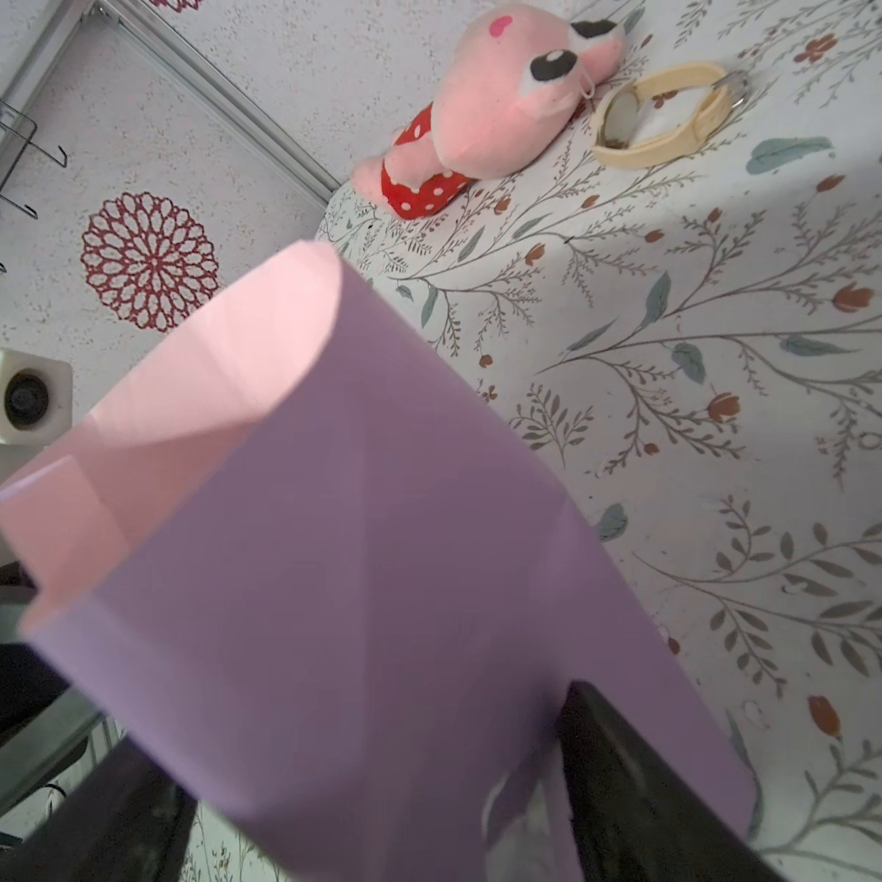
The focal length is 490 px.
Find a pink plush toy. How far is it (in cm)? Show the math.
Location: (531, 62)
Opposite edges: (448, 71), (538, 154)
Span in pixels = sqrt((538 - 448)**2 + (154 - 71)**2) = 122 px
Real span ~ 8.0 cm
Distance from the camera = focal length * real span / span in pixels = 490 * 8.0 / 122 = 32.1 cm
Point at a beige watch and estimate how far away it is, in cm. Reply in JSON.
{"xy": [615, 117], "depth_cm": 28.3}
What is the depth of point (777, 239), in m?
0.209
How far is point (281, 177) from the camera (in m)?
0.767
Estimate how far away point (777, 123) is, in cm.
23.0
